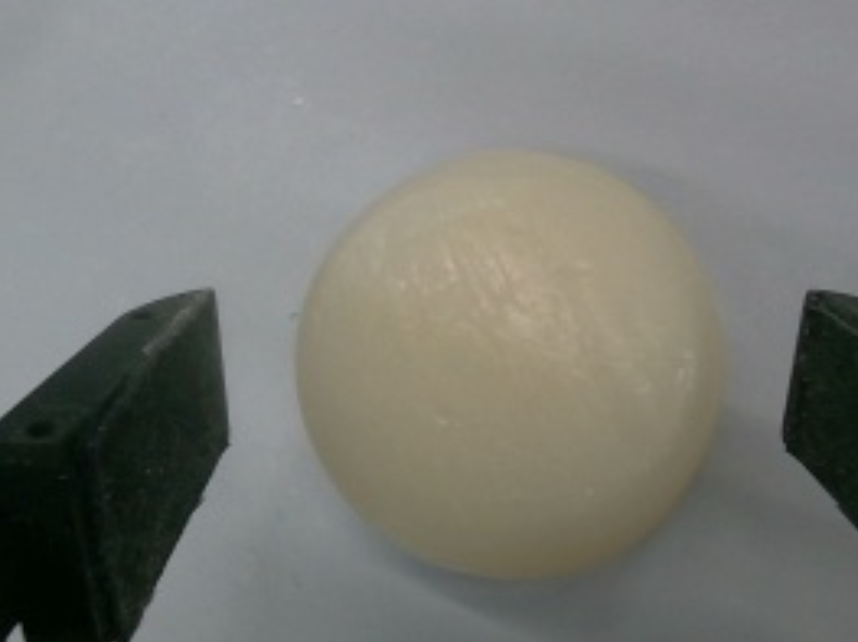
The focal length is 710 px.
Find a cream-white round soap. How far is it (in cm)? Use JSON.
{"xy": [510, 347], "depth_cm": 10.0}
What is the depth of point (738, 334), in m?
0.129
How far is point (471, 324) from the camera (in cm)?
10.2
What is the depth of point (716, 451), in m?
0.124
